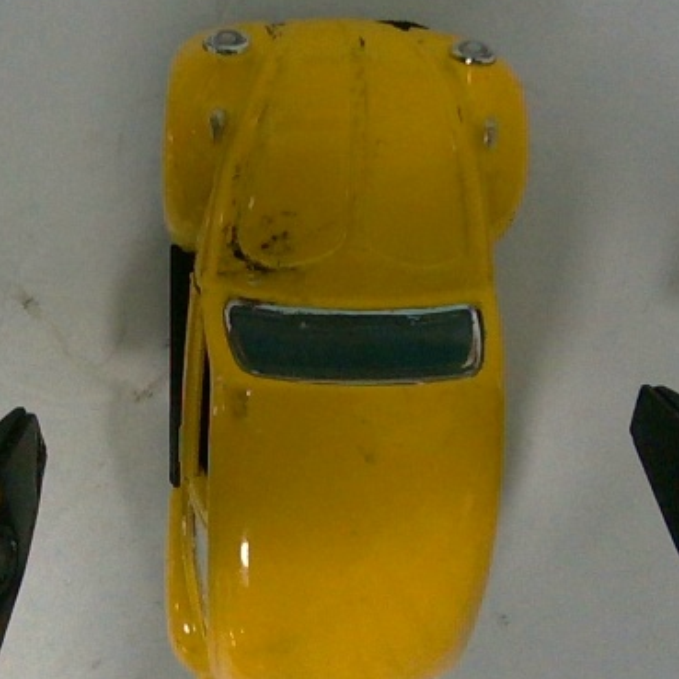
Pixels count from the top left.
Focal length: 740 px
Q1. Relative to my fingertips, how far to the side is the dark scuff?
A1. Maybe 0.007 m to the left.

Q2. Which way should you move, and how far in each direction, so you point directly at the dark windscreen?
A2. It needs 0.004 m to the right and 0.020 m up.

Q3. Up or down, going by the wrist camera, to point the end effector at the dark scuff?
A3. Up, in the image.

